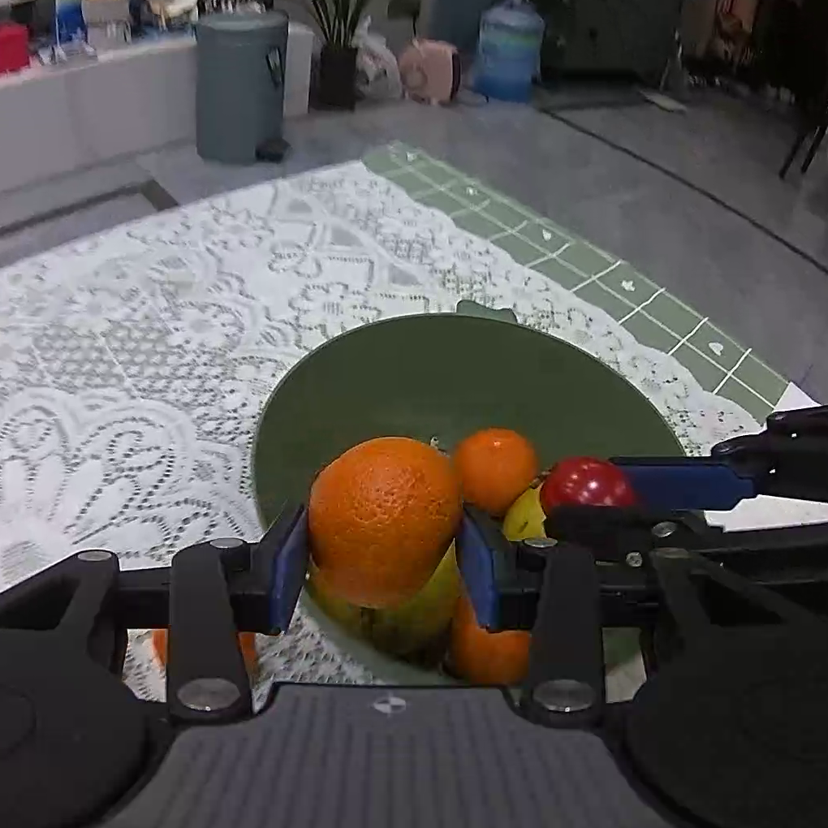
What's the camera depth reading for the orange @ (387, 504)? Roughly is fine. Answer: 133 millimetres
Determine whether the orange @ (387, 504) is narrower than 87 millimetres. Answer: Yes
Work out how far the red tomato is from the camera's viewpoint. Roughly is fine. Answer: 187 millimetres
